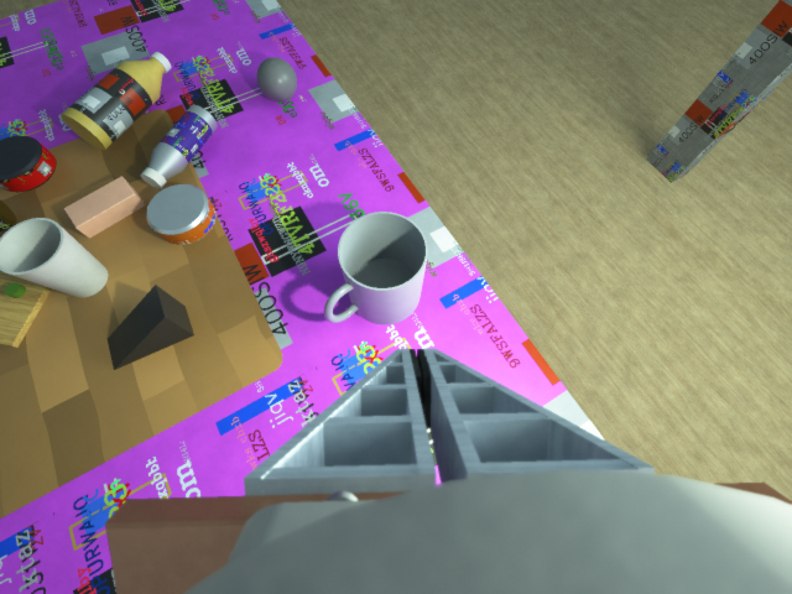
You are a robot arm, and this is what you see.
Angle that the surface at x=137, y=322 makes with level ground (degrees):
34
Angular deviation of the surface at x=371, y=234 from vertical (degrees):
0
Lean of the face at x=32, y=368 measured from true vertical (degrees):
90
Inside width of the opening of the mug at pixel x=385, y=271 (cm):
9.4
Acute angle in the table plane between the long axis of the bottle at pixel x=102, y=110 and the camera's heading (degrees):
26
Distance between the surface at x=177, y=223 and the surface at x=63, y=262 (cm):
13.2
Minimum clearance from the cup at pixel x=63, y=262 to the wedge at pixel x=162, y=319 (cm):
7.1
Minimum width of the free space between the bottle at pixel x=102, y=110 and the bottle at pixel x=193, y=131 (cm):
7.8
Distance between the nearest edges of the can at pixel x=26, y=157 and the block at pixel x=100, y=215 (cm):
9.4
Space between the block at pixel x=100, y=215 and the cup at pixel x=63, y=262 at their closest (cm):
3.8
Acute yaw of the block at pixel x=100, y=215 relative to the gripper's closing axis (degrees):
40
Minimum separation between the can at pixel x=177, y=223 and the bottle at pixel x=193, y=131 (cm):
2.0
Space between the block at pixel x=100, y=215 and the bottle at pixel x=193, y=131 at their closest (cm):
2.0
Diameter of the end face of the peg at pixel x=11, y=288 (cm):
1.9
